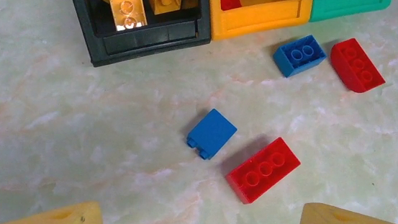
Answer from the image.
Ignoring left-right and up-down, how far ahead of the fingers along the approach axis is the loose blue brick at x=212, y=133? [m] Approximately 0.158 metres
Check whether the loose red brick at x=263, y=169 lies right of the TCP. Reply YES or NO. YES
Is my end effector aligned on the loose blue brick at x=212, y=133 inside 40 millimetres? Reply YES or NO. NO
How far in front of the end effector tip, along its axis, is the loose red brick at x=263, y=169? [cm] Approximately 13.5 centimetres
